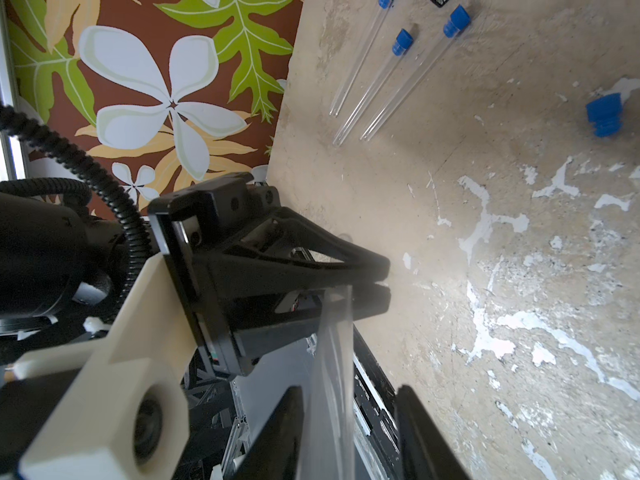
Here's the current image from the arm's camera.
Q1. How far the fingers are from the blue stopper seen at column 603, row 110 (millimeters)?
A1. 212 millimetres.

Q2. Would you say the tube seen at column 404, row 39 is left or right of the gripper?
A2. Right.

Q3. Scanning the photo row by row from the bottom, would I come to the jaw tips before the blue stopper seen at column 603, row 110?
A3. Yes.

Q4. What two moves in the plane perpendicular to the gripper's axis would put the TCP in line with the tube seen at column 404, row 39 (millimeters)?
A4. Right by 58 millimetres / up by 139 millimetres.

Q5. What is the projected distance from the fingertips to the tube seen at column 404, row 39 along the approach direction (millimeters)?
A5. 291 millimetres.

